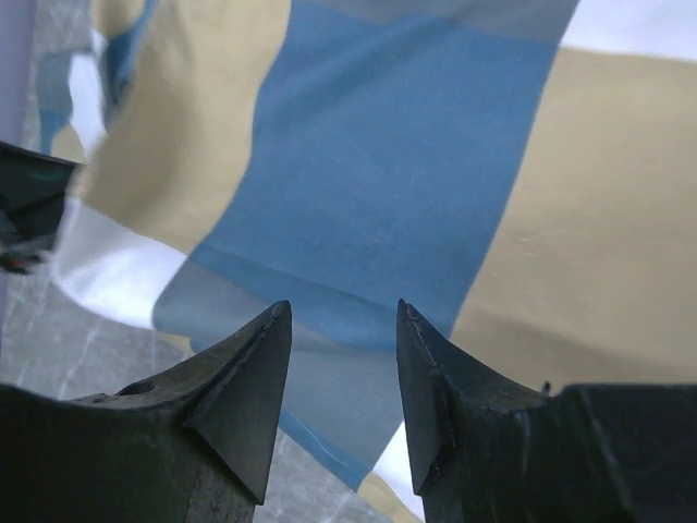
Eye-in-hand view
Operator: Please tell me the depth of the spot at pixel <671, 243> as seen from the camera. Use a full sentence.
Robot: The spot at pixel <671, 243> is at a depth of 17.4 cm.
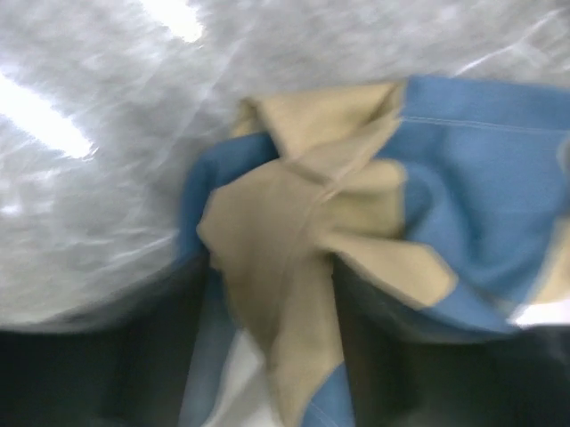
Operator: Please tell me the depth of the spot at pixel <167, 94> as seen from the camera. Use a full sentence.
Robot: The spot at pixel <167, 94> is at a depth of 14.8 cm.
